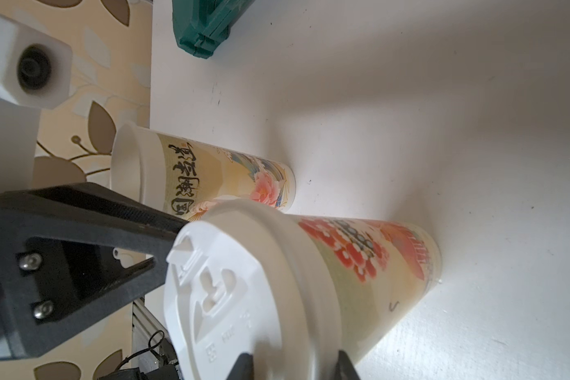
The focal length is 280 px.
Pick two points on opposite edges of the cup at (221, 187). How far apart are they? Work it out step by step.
Real span: about 17.9 cm
Edge pixels: (112, 158), (289, 206)
Apparent span = sqrt((289 - 112)^2 + (206 - 158)^2) = 183 px
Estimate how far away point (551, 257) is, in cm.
17.1
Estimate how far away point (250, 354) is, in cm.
9.2
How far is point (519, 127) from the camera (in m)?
0.181
